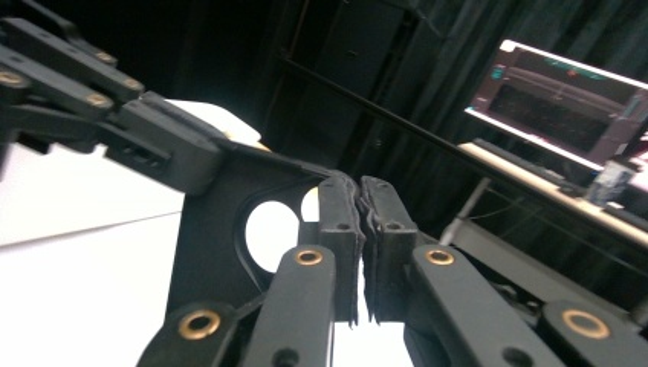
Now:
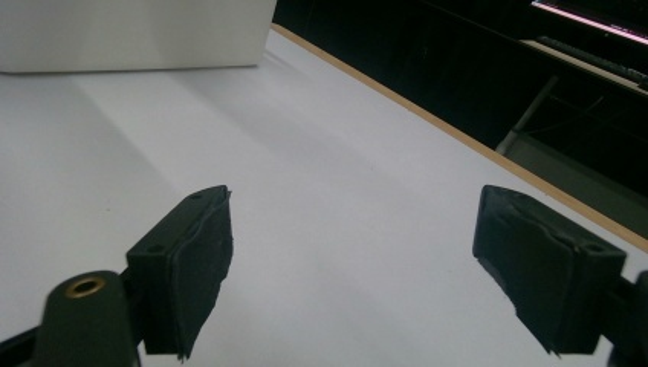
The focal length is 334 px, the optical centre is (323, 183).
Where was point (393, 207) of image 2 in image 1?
out of view
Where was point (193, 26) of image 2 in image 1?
hidden
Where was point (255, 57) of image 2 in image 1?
hidden
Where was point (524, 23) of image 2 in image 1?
[461, 122]
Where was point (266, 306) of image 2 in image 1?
out of view
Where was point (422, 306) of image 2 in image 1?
out of view
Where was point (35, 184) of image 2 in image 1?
out of view
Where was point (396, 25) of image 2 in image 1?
[352, 118]
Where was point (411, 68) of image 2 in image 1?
[366, 157]
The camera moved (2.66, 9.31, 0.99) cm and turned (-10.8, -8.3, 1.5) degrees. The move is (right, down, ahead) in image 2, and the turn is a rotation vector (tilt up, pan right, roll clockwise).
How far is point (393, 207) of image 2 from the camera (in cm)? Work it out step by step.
Same point in image 1: out of view, so can't triangulate
Estimated depth ≈ 27.8 cm
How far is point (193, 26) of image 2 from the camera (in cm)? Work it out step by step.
Same point in image 1: hidden, so can't triangulate
Estimated depth ≈ 33.0 cm
